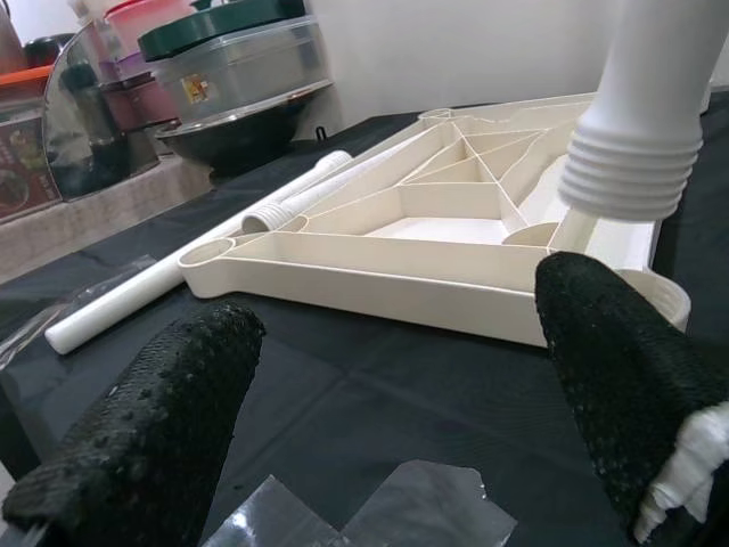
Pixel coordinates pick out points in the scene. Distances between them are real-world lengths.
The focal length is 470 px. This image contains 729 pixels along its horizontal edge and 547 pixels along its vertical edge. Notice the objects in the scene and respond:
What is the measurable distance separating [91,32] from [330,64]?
0.594 m

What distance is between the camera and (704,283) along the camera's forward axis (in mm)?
271

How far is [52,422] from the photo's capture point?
1.042ft

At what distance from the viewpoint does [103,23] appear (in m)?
1.145

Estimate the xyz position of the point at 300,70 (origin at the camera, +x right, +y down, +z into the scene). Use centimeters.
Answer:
(-13.9, -42.9, 100.7)

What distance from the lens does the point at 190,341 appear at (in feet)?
0.251

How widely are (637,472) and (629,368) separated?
15 mm

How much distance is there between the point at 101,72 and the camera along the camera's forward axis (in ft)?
3.650

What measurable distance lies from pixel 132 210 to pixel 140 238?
0.526 meters

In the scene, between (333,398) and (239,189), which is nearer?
(333,398)

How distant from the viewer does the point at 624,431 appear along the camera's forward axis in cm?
6.7

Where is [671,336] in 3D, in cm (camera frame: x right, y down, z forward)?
(4.5, 1.0, 6.6)

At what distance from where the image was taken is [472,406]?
236 mm

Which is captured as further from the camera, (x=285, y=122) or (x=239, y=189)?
(x=285, y=122)

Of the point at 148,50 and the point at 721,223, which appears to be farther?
the point at 148,50

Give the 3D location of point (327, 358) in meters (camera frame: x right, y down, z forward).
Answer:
(-0.024, 0.061, 0.302)

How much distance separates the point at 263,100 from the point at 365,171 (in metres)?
0.543

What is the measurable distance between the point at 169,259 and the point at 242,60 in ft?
1.964

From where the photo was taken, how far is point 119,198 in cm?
106.0

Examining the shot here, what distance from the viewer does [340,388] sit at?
0.274 metres

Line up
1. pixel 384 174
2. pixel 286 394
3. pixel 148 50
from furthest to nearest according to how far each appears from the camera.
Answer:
pixel 148 50 > pixel 384 174 > pixel 286 394

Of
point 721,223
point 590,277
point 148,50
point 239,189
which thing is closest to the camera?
point 590,277

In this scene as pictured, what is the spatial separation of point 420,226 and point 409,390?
20.1cm
